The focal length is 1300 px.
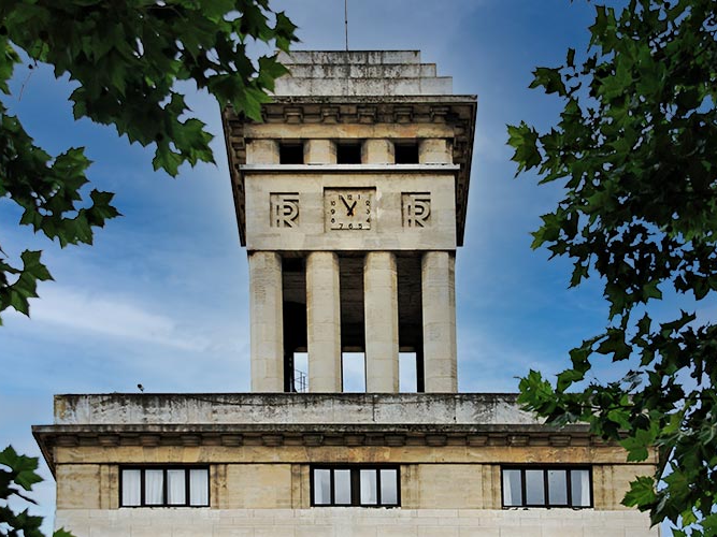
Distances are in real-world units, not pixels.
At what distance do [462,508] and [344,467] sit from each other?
10.1 feet

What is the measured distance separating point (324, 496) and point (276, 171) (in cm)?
1169

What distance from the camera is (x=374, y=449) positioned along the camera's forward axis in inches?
1270

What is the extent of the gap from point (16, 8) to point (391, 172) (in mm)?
32921

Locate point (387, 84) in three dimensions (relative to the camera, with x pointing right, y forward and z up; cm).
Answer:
(91, 4049, 576)

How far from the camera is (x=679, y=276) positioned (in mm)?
12077

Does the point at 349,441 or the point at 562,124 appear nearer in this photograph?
the point at 562,124

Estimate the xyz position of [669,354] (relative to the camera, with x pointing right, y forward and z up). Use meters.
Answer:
(2.77, 11.52, -0.77)

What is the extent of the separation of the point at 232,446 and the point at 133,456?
2449 mm

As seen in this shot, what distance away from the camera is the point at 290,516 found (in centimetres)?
3173

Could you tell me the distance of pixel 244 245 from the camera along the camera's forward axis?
4825 centimetres

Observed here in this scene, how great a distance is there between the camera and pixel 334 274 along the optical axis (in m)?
39.1

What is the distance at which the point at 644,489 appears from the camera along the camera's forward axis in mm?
11492

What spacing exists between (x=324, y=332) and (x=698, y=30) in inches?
1075

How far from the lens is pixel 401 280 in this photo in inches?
1714

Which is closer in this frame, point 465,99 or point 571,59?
point 571,59

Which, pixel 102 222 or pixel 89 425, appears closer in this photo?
pixel 102 222

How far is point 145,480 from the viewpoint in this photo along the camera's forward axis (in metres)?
32.1

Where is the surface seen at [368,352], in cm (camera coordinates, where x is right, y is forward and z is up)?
(29, 3838, -250)

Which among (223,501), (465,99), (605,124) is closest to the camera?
(605,124)

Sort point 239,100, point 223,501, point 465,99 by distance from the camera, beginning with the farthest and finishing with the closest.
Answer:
point 465,99
point 223,501
point 239,100

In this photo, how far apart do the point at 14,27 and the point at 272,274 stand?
31.4 metres

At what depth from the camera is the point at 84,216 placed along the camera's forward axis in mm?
10043
